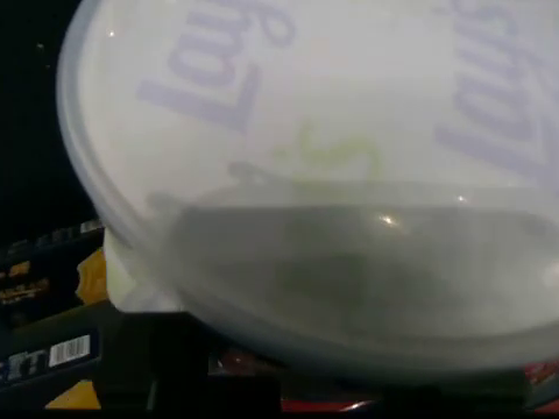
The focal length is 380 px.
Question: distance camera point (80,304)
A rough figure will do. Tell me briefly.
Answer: About 462 mm from the camera.

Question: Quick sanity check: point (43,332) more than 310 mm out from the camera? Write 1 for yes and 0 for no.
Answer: 1

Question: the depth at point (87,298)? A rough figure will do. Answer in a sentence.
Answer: It's about 463 mm away.

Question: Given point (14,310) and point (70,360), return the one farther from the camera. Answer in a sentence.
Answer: I think point (14,310).

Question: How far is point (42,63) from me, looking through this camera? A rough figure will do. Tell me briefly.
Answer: About 396 mm from the camera.

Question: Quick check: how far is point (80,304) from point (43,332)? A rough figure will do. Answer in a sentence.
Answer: That's roughly 50 mm.

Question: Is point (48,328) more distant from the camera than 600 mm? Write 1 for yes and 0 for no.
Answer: 0

